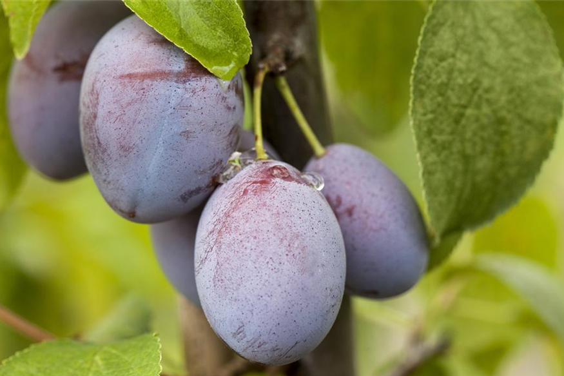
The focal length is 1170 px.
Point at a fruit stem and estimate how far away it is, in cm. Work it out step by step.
Location: (258, 111)
Edges: (258, 159), (260, 65)
Span in the image = √((260 − 258)² + (159 − 65)²) = 94 px
Actual span ≈ 2.2 cm
Distance = focal length × actual span / span in the image = 1170 × 2.2 / 94 = 27.4 cm
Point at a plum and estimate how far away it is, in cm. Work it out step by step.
Location: (154, 124)
Edges: (131, 17), (175, 215)
Span in the image = √((175 − 131)² + (215 − 17)²) = 203 px
Actual span ≈ 4.7 cm
Distance = focal length × actual span / span in the image = 1170 × 4.7 / 203 = 27.1 cm
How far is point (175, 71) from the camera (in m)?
0.268
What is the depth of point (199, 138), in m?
0.270
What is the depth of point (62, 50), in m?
0.308
